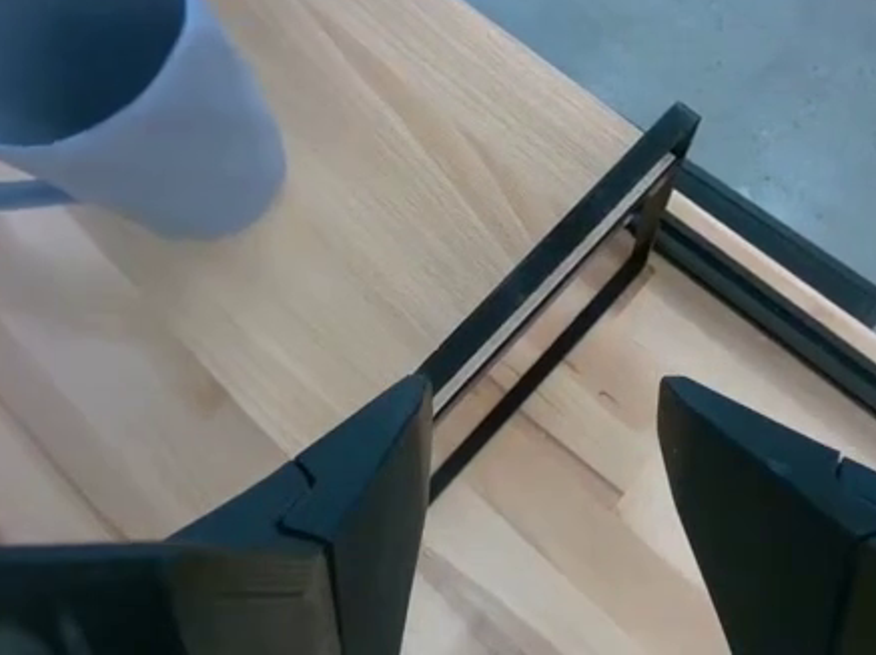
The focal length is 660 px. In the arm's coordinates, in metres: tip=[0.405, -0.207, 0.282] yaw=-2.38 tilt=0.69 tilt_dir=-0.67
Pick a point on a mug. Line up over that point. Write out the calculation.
Mug: pixel (87, 83)
Where the gripper would land: (577, 484)
Offset right in the image ≈ -0.178 m
Offset up in the image ≈ 0.137 m
Image right, in the arm's axes = (cos(yaw), sin(yaw)) = (cos(-2.38), sin(-2.38)) = (-0.724, -0.690)
Image up, in the arm's axes = (-sin(yaw), cos(yaw)) = (0.690, -0.724)
Move = offset right × image right + offset up × image up = -0.178 × (-0.724, -0.690) + 0.137 × (0.690, -0.724) = (0.223, 0.024) m
Goal = tip + move = (0.405, -0.207) + (0.223, 0.024) = (0.628, -0.183) m
Length of the move = √(0.223² + 0.024²) = 0.224 m
Lined up before the move (within 0.02 m)? 0.224 ≥ 0.02, so no
